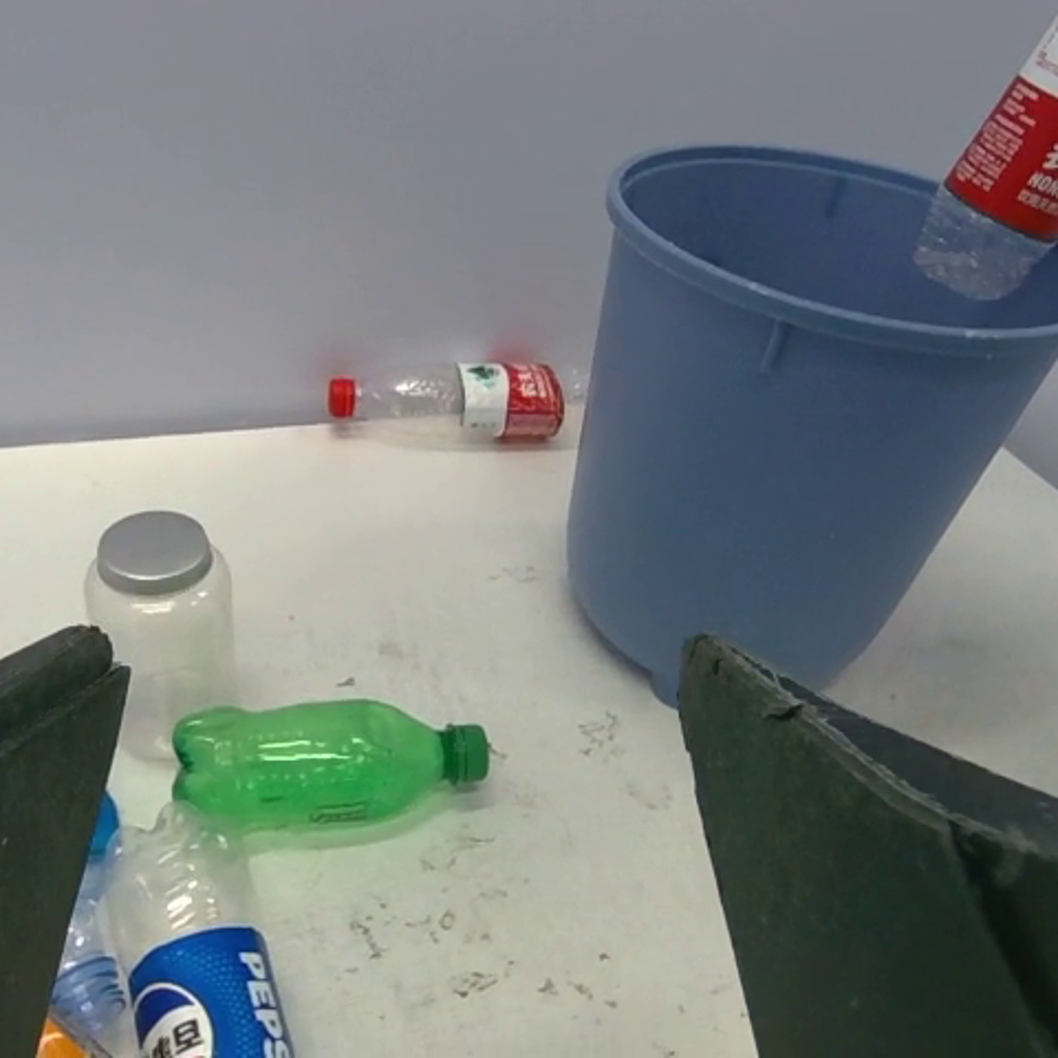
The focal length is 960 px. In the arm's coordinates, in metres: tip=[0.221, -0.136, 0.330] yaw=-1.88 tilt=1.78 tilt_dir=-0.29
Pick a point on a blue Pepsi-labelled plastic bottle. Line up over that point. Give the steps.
Blue Pepsi-labelled plastic bottle: at (192, 970)
Where the gripper would land: below the image
Error right in the image ≈ -0.059 m
Error up in the image ≈ 0.080 m
Image right, in the arm's axes = (cos(yaw), sin(yaw)) = (cos(-1.88), sin(-1.88)) = (-0.304, -0.953)
Image up, in the arm's axes = (-sin(yaw), cos(yaw)) = (0.953, -0.304)
Move = error right · image right + error up · image up = -0.059 · (-0.304, -0.953) + 0.080 · (0.953, -0.304) = (0.094, 0.032) m
New position = tip + move = (0.221, -0.136) + (0.094, 0.032) = (0.315, -0.104) m
Distance to move = √(0.094² + 0.032²) = 0.099 m
Already lined up (within 0.02 m)? 0.099 ≥ 0.02, so no
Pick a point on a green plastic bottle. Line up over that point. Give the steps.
Green plastic bottle: at (316, 768)
Where the gripper would land: below the image
Error right in the image ≈ -0.020 m
Error up in the image ≈ 0.189 m
Image right, in the arm's axes = (cos(yaw), sin(yaw)) = (cos(-1.88), sin(-1.88)) = (-0.304, -0.953)
Image up, in the arm's axes = (-sin(yaw), cos(yaw)) = (0.953, -0.304)
Move = error right · image right + error up · image up = -0.020 · (-0.304, -0.953) + 0.189 · (0.953, -0.304) = (0.186, -0.038) m
New position = tip + move = (0.221, -0.136) + (0.186, -0.038) = (0.407, -0.174) m
Distance to move = √(0.186² + (-0.038)²) = 0.190 m
Already lined up (within 0.02 m)? 0.190 ≥ 0.02, so no
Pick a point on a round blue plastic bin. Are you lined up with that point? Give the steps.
Round blue plastic bin: at (796, 441)
Where the gripper would land: below the image
Error right in the image ≈ 0.186 m
Error up in the image ≈ 0.265 m
Image right, in the arm's axes = (cos(yaw), sin(yaw)) = (cos(-1.88), sin(-1.88)) = (-0.304, -0.953)
Image up, in the arm's axes = (-sin(yaw), cos(yaw)) = (0.953, -0.304)
Move = error right · image right + error up · image up = 0.186 · (-0.304, -0.953) + 0.265 · (0.953, -0.304) = (0.196, -0.258) m
New position = tip + move = (0.221, -0.136) + (0.196, -0.258) = (0.417, -0.394) m
Distance to move = √(0.196² + (-0.258)²) = 0.324 m
Lined up (within 0.02 m)? 0.324 ≥ 0.02, so no
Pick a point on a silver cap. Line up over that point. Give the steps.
Silver cap: at (155, 549)
Where the gripper would land: below the image
Error right in the image ≈ -0.106 m
Error up in the image ≈ 0.247 m
Image right, in the arm's axes = (cos(yaw), sin(yaw)) = (cos(-1.88), sin(-1.88)) = (-0.304, -0.953)
Image up, in the arm's axes = (-sin(yaw), cos(yaw)) = (0.953, -0.304)
Move = error right · image right + error up · image up = -0.106 · (-0.304, -0.953) + 0.247 · (0.953, -0.304) = (0.268, 0.026) m
New position = tip + move = (0.221, -0.136) + (0.268, 0.026) = (0.489, -0.110) m
Distance to move = √(0.268² + 0.026²) = 0.269 m
Already lined up (within 0.02 m)? 0.269 ≥ 0.02, so no
